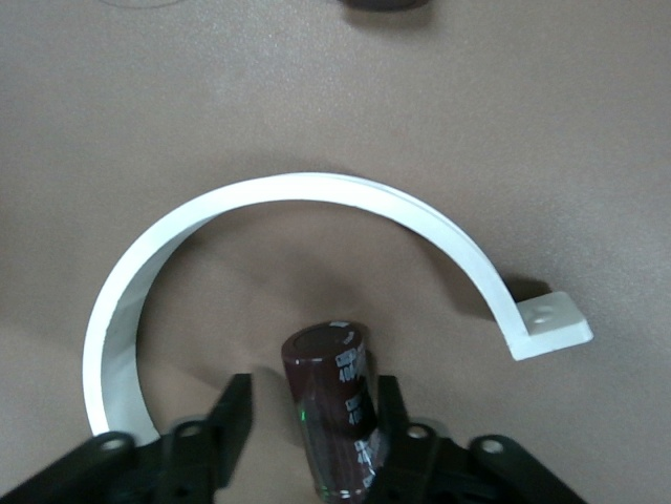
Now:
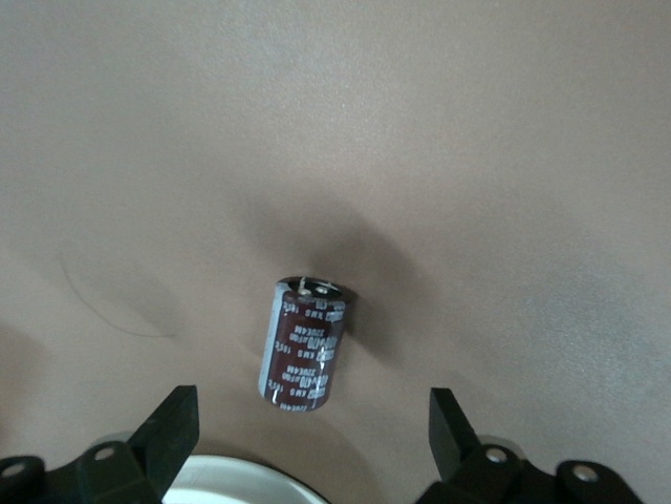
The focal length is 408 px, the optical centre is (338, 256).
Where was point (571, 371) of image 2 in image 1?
out of view
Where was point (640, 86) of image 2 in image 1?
out of view
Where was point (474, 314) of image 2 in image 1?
out of view
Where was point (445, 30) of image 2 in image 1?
out of view
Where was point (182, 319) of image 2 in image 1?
out of view
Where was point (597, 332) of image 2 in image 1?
out of view
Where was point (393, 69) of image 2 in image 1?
out of view
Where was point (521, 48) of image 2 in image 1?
out of view
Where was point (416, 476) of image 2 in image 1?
[556, 141]
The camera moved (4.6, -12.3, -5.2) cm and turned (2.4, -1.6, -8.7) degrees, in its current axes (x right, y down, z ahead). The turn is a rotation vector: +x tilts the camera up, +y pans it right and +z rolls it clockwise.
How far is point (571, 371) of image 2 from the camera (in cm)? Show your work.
Match in image 1: out of view, so can't triangulate
Depth by eye ≈ 16.8 cm
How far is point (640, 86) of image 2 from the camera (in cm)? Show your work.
Match in image 1: out of view, so can't triangulate
Depth by eye ≈ 14.4 cm
